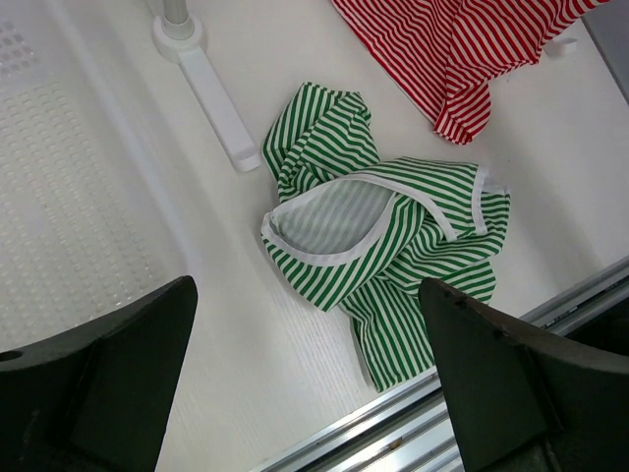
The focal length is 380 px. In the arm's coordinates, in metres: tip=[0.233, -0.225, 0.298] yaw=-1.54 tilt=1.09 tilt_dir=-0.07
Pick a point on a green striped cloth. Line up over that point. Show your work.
Green striped cloth: pixel (361, 226)
Where the gripper would land: (262, 310)
Offset right in the image: about 0.095 m
Offset up in the image: about 0.085 m
Image right, in the arm's axes = (cos(yaw), sin(yaw)) = (cos(-1.54), sin(-1.54)) = (0.031, -1.000)
Image up, in the arm's axes = (-sin(yaw), cos(yaw)) = (1.000, 0.031)
Move = offset right * image right + offset up * image up = 0.095 * (0.031, -1.000) + 0.085 * (1.000, 0.031) = (0.088, -0.092) m
Target = tip + move = (0.233, -0.225) + (0.088, -0.092) = (0.321, -0.317) m
Distance to move = sqrt(0.088^2 + (-0.092)^2) = 0.127 m
Already lined up (within 0.02 m)? 0.127 >= 0.02, so no
